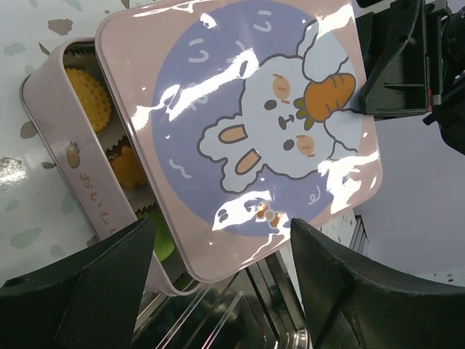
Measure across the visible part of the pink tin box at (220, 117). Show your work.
Real size ≈ 23.7 cm
Opposite edges: (76, 197), (357, 42)
Size in pixels = √((357 - 76)² + (197 - 42)²) = 321 px
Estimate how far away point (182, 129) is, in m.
0.174
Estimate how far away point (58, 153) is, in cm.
18.6
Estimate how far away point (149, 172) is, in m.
0.169
